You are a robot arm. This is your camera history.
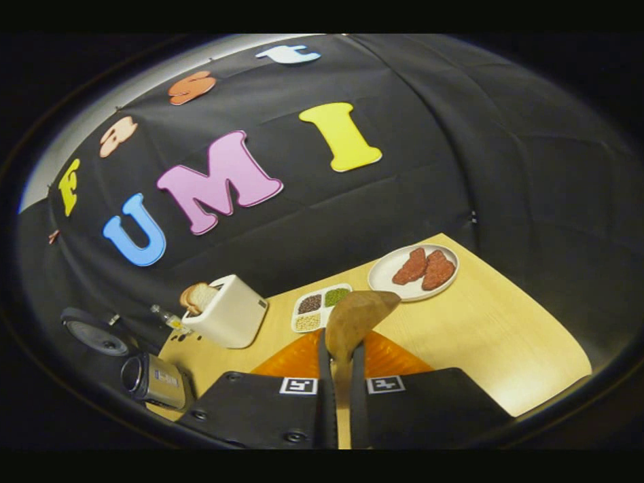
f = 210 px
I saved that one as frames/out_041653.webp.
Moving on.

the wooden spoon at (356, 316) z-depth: 10.7 cm.
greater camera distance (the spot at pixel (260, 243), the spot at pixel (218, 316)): The spot at pixel (260, 243).
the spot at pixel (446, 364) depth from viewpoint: 19.0 cm.
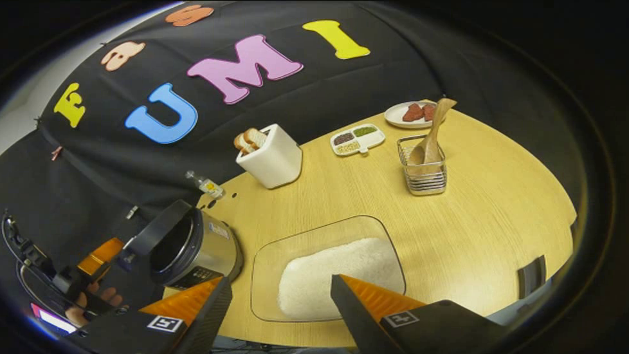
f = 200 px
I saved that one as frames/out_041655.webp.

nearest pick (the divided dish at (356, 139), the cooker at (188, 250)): The cooker.
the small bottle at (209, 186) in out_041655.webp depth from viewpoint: 72.8 cm.
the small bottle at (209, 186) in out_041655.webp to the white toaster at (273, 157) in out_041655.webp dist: 38.8 cm.
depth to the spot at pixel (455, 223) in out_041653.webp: 66.4 cm.
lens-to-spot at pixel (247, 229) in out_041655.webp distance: 54.0 cm.
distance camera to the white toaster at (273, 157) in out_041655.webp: 53.4 cm.
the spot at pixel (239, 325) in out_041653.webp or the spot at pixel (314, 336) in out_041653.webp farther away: The spot at pixel (239, 325) in out_041653.webp.
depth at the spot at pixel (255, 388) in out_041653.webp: 5.7 cm.
